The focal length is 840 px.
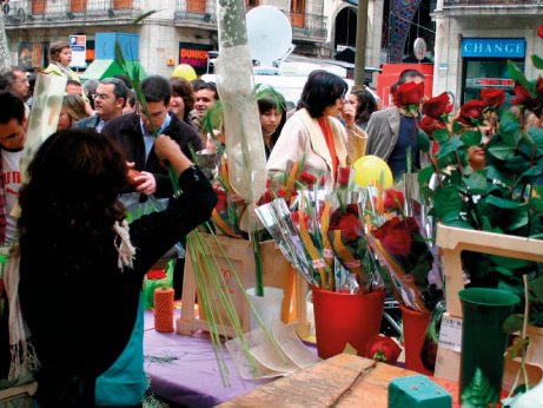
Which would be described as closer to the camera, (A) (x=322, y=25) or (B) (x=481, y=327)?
(B) (x=481, y=327)

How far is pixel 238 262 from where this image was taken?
9.94 ft

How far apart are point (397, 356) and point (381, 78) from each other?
1359 cm

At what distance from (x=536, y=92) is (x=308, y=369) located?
39.1 inches

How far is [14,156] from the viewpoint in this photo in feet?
10.2

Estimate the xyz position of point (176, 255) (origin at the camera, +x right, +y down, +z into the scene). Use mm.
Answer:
(-384, 206, 3366)

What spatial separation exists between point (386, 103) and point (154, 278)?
10687mm

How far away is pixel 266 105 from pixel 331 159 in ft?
2.12

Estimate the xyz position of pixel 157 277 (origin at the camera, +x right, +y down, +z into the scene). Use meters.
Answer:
(-0.50, 0.32, 3.64)

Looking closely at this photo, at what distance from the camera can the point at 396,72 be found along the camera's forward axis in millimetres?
15825

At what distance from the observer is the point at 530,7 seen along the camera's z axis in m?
18.0

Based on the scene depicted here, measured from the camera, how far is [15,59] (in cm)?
3074

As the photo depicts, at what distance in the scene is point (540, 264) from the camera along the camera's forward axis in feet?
7.16

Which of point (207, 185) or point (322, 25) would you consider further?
point (322, 25)

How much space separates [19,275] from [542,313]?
4.38 feet

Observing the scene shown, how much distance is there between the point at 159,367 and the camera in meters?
2.85

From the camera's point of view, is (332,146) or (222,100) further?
(332,146)

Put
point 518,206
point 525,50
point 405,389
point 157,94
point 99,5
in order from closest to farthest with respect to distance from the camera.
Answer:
point 405,389
point 518,206
point 157,94
point 525,50
point 99,5

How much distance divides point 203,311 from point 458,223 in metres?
1.16

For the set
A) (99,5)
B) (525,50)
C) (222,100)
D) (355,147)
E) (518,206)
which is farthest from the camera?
(99,5)

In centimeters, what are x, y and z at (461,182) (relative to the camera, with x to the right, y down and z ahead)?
(53, -6, 239)

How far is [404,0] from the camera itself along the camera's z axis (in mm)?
21811

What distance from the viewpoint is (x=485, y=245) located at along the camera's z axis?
219 centimetres
